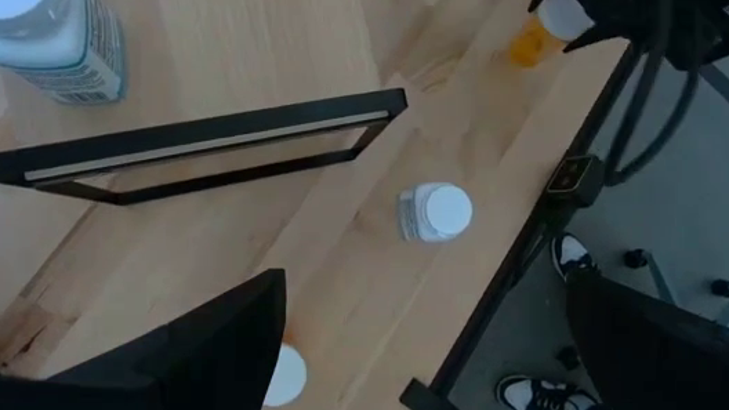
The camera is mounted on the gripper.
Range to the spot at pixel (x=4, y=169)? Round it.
About 0.21 m

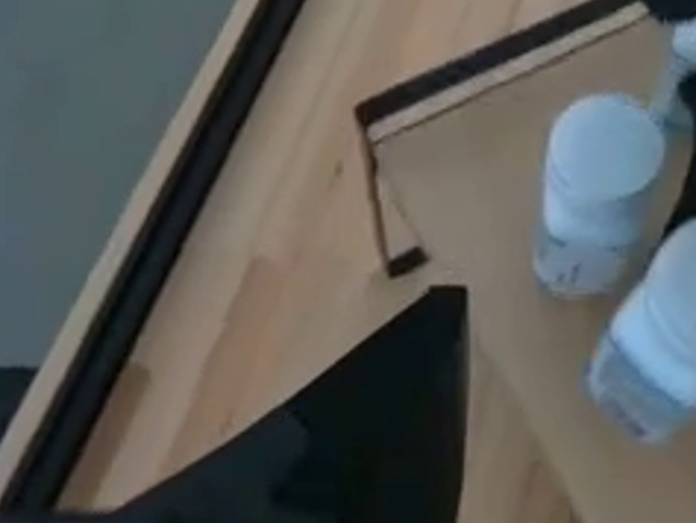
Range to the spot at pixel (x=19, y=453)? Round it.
About 0.51 m

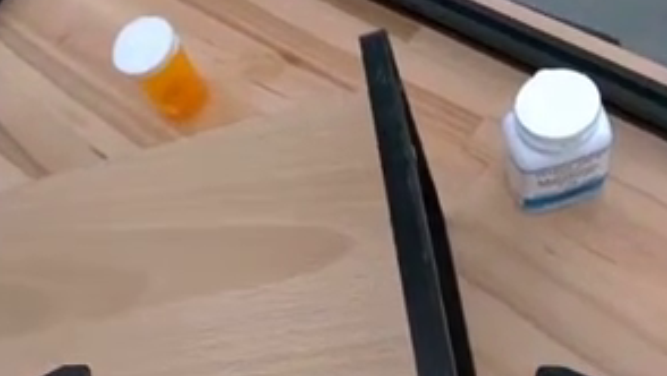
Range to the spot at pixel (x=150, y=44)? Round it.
About 0.49 m

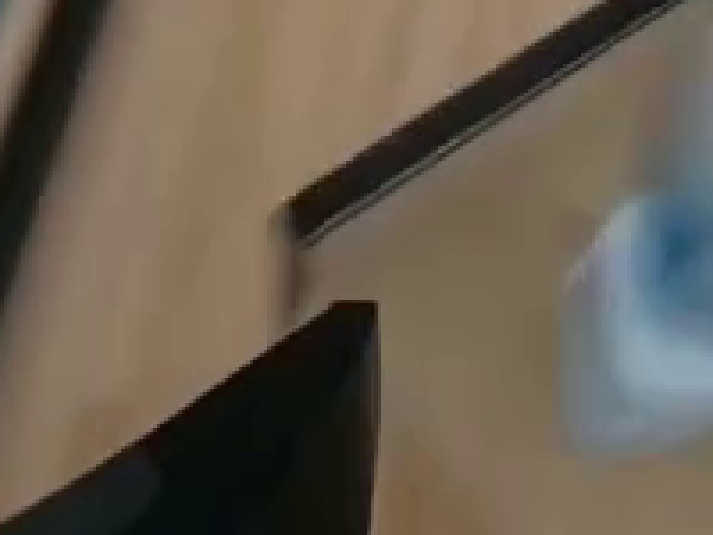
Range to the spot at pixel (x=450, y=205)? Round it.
About 0.33 m

